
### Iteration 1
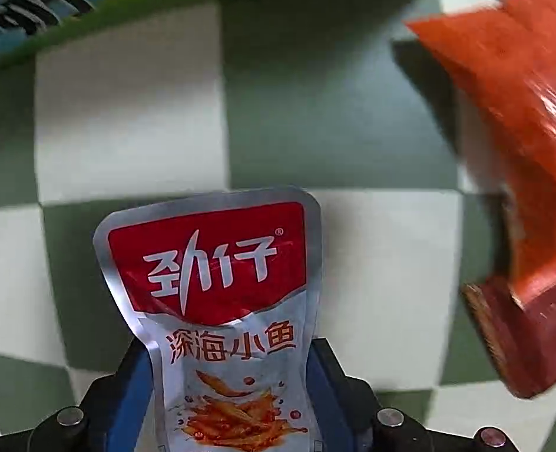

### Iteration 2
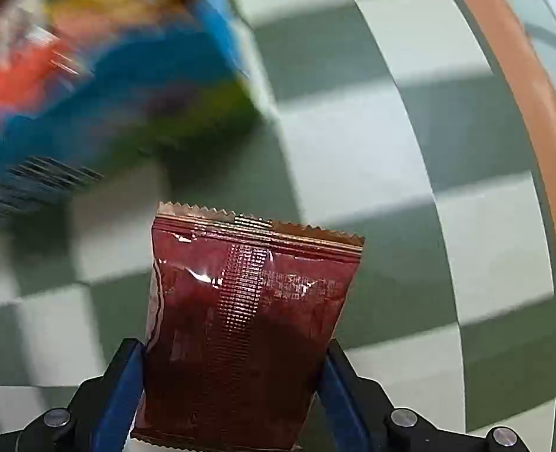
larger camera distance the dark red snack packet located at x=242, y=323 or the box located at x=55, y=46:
The box
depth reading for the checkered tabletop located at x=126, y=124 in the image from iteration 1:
13.0 centimeters
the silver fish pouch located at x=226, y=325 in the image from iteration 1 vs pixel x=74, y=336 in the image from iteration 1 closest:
The silver fish pouch located at x=226, y=325 in the image from iteration 1
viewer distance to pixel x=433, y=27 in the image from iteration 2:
20.4 centimeters
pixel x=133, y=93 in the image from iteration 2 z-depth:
14.9 centimeters
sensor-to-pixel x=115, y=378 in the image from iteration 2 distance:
8.3 centimeters
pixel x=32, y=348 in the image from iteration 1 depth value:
15.0 centimeters
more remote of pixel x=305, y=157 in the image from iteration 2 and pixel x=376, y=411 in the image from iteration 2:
Pixel x=305, y=157 in the image from iteration 2
